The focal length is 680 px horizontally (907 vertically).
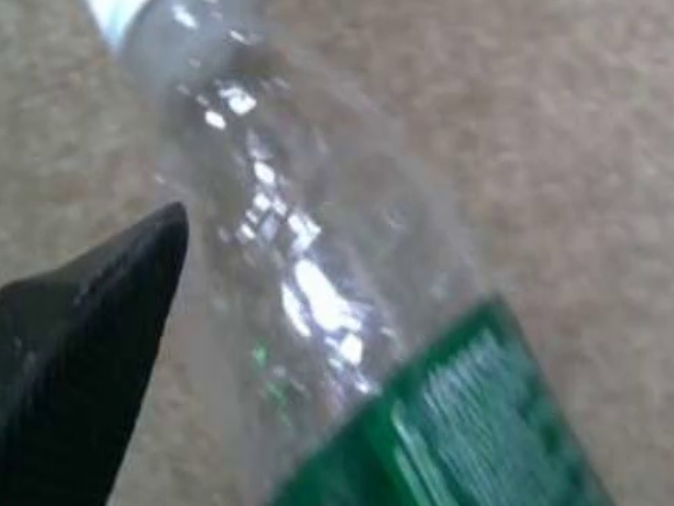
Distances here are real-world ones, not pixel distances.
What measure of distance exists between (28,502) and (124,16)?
0.094 m

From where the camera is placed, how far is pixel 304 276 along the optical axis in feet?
0.419

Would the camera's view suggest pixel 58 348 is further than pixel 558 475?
No

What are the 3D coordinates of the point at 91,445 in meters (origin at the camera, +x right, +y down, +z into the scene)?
(-0.031, 0.018, 0.093)

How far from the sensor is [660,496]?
18.5 cm

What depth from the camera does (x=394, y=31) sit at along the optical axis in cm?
20.3

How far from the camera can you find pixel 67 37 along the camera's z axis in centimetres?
19.2

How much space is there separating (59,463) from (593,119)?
17.0 centimetres

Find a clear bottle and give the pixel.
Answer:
[369,313]

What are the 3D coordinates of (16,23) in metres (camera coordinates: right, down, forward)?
(-0.084, -0.046, 0.191)

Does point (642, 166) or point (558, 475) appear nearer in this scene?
point (558, 475)

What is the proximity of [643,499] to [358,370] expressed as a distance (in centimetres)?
11.0

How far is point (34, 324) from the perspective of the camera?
0.290 ft

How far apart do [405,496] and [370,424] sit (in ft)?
0.035

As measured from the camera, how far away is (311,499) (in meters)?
0.119

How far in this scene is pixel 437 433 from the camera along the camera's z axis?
0.118 metres

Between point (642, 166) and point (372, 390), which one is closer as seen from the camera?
point (372, 390)

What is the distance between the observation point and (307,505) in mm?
119
